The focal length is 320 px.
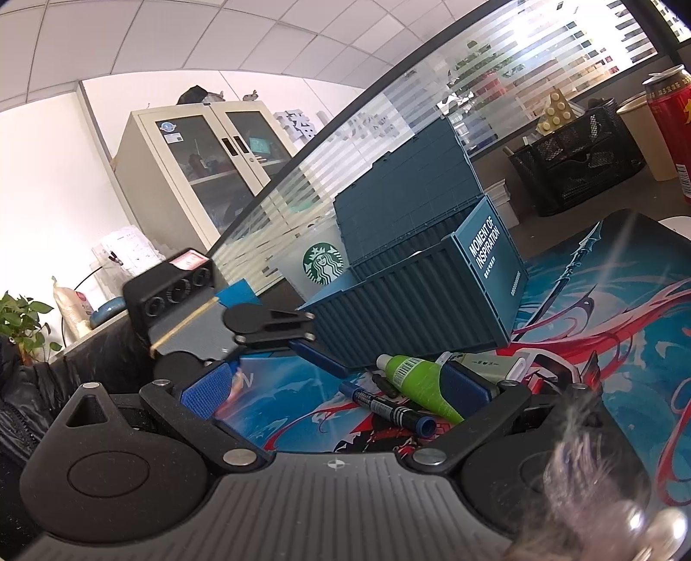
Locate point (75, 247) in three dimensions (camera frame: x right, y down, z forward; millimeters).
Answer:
(-1196, -177, 1137)

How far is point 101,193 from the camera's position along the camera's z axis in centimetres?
130.6

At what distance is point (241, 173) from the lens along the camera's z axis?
1382 mm

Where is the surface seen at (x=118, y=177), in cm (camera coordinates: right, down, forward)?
(-108.9, -55.5, 131.1)

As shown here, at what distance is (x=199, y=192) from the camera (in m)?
1.197

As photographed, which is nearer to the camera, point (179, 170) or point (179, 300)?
point (179, 300)

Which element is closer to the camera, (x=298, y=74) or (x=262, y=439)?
(x=262, y=439)

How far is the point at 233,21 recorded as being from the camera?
1.748 meters

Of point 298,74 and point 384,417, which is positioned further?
point 298,74

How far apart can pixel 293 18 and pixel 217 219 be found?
222.4cm

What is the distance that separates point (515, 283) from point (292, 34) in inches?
123.01

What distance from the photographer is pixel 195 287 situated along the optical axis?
273 mm

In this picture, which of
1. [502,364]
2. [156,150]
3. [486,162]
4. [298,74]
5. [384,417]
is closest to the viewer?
[502,364]

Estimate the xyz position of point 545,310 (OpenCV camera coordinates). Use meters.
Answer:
(0.172, 0.020, 0.219)

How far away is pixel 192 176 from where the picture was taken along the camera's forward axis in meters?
1.195

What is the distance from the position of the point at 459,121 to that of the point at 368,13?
3.172 meters

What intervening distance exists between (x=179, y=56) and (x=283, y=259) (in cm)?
231.6

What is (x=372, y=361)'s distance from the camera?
33.2cm

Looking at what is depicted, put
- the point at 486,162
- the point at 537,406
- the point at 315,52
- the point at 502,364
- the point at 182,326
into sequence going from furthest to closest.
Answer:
the point at 315,52 > the point at 486,162 > the point at 182,326 > the point at 502,364 > the point at 537,406

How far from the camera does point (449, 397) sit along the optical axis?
0.116 metres

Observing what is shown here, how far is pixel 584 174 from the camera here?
33.7cm

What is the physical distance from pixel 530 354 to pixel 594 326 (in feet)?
0.167

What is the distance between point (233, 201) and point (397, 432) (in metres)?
1.294
